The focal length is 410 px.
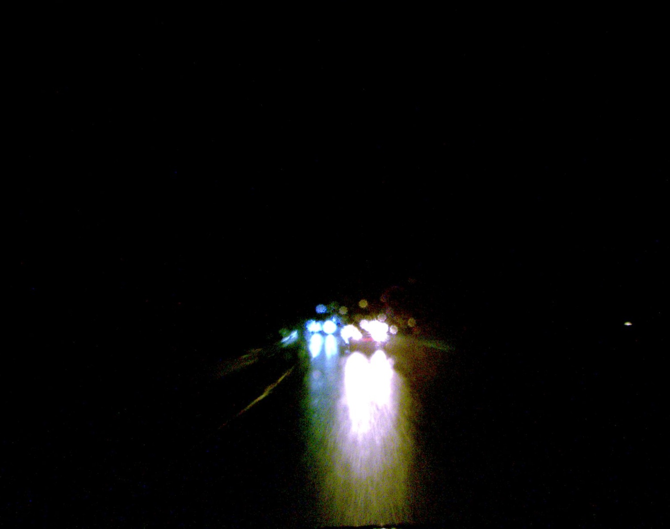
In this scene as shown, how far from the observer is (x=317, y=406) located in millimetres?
7621

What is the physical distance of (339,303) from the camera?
203ft

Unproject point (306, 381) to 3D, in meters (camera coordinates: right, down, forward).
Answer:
(-0.81, 3.16, 10.99)

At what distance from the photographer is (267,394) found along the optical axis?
8978 millimetres

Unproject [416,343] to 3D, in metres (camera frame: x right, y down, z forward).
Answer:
(4.31, 4.17, 21.10)

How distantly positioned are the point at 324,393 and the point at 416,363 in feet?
16.7

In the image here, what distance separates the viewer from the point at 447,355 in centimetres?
1505

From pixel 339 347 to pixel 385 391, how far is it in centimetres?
1297

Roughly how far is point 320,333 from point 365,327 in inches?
719

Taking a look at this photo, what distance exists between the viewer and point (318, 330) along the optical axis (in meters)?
38.8

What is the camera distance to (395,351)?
685 inches

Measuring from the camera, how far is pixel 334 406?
758cm

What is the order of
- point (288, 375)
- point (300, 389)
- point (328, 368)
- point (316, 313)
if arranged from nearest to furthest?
point (300, 389), point (288, 375), point (328, 368), point (316, 313)

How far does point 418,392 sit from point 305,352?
36.6 feet

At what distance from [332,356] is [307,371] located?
440cm

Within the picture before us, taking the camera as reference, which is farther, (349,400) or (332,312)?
(332,312)

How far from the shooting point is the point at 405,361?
45.2ft

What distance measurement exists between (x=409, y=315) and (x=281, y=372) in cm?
5077

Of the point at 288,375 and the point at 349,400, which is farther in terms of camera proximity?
the point at 288,375

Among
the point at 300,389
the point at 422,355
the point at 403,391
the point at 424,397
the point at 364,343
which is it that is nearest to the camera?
the point at 424,397

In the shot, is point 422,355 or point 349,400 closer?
point 349,400

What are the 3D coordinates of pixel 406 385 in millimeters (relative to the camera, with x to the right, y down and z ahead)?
(1697, 2904, 9476)

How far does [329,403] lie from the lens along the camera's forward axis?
793 centimetres
